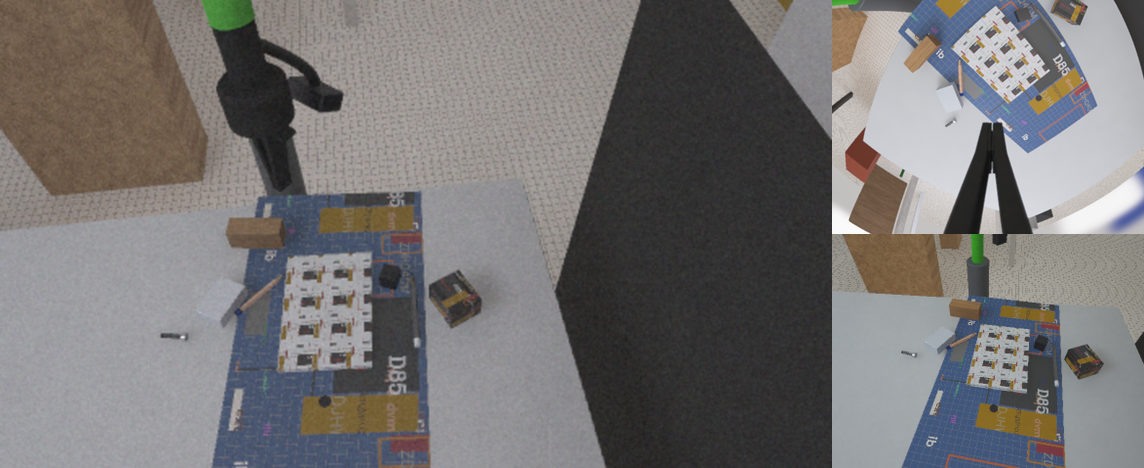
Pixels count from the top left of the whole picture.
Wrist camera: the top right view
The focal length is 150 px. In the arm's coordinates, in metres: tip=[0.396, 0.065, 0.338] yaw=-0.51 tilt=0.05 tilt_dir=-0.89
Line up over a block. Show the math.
Block: pixel (1023, 14)
Where the gripper would land: (991, 57)
Offset right in the image ≈ 0.067 m
Offset up in the image ≈ 0.104 m
Image right, in the arm's axes = (cos(yaw), sin(yaw)) = (cos(-0.51), sin(-0.51)) = (0.873, -0.488)
Image up, in the arm's axes = (-sin(yaw), cos(yaw)) = (0.488, 0.873)
Move = offset right × image right + offset up × image up = 0.067 × (0.873, -0.488) + 0.104 × (0.488, 0.873) = (0.109, 0.058) m
Goal = tip + move = (0.396, 0.065) + (0.109, 0.058) = (0.505, 0.123) m
Distance to move = √(0.109² + 0.058²) = 0.123 m
Lined up already (within 0.02 m)? 0.123 ≥ 0.02, so no
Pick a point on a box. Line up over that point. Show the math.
Box: pixel (950, 97)
Where the gripper would land: (991, 57)
Offset right in the image ≈ -0.108 m
Offset up in the image ≈ -0.095 m
Image right, in the arm's axes = (cos(yaw), sin(yaw)) = (cos(-0.51), sin(-0.51)) = (0.873, -0.488)
Image up, in the arm's axes = (-sin(yaw), cos(yaw)) = (0.488, 0.873)
Move = offset right × image right + offset up × image up = -0.108 × (0.873, -0.488) + (-0.095) × (0.488, 0.873) = (-0.141, -0.030) m
Goal = tip + move = (0.396, 0.065) + (-0.141, -0.030) = (0.255, 0.035) m
Distance to move = √((-0.141)² + (-0.030)²) = 0.144 m
Lined up already (within 0.02 m)? 0.144 ≥ 0.02, so no
